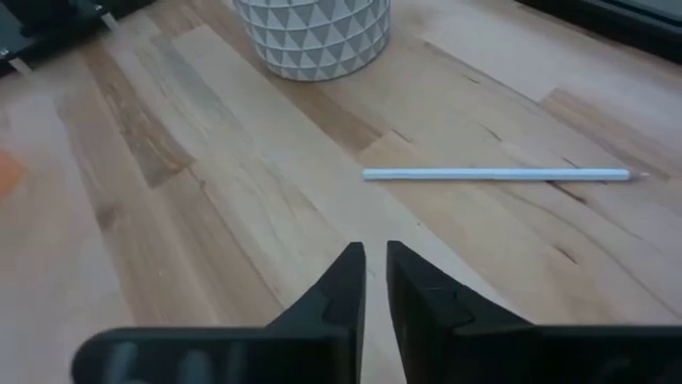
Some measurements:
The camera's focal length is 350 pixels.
the patterned white pot near (311, 33) L-R distance from jaws	34 mm to the left.
the white pencil near (496, 173) L-R distance from jaws	88 mm to the right.
remaining fingertip advance to the patterned white pot near (311, 33)	187 mm.
end effector to the white pencil near (496, 173) axial	116 mm.
up/down move to align with the patterned white pot near (311, 33) (tool frame)	77 mm up.
